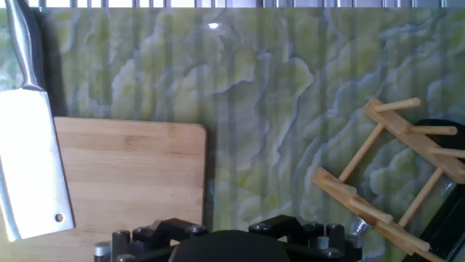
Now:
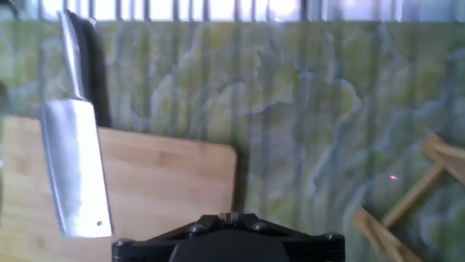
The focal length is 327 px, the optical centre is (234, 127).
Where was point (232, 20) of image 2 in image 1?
[192, 6]
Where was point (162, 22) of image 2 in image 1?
[120, 9]
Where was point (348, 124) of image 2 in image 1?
[304, 97]
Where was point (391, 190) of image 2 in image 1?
[343, 150]
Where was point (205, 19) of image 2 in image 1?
[166, 5]
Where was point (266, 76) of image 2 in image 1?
[229, 58]
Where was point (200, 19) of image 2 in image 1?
[161, 5]
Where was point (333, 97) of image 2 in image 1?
[290, 74]
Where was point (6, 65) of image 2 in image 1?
out of view
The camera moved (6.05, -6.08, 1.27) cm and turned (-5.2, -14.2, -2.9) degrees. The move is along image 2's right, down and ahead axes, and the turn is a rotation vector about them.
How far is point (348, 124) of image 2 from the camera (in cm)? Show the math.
Match in image 1: (304, 97)
Lens distortion: small
Without the rotation = (304, 97) rotated by (5.2, 14.2, 2.9) degrees = (400, 69)
Parallax in y = 69 - 124 = -55 px
Pixels from centre = 69 - 127 = -58 px
Depth = (focal length × move down - pixels from centre × move ahead) / parallax = (327 × (-6.08) - (-58) × 1.27) / (-55) = (-1988.16 - (-73.66)) / (-55) = -1914.5 / (-55) = 34.8 cm
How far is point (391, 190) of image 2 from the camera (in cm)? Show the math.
Match in image 1: (343, 150)
Lens distortion: small
Without the rotation = (343, 150) rotated by (5.2, 14.2, 2.9) degrees = (442, 130)
Parallax in y = 130 - 190 = -60 px
Pixels from centre = 130 - 127 = 3 px
Depth = (focal length × move down - pixels from centre × move ahead) / parallax = (327 × (-6.08) - 3 × 1.27) / (-60) = (-1988.16 - 3.81) / (-60) = -1991.97 / (-60) = 33.2 cm
